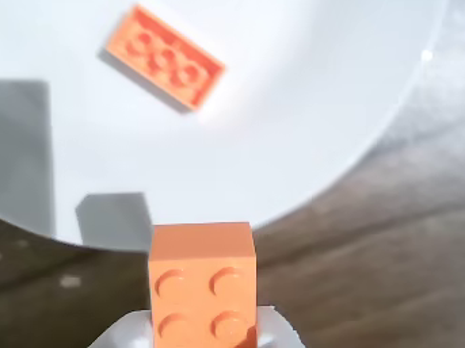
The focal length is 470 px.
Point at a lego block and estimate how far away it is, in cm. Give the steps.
Pixel: (202, 264)
Opposite edges: (153, 322), (255, 322)
Size in the image = 255 − 153 = 102 px
Real size ≈ 2.1 cm
Distance = focal length × real size ÷ size in the image = 470 × 2.1 ÷ 102 = 9.7 cm
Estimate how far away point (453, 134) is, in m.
0.15
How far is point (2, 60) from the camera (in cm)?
14.8
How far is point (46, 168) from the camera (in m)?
0.14
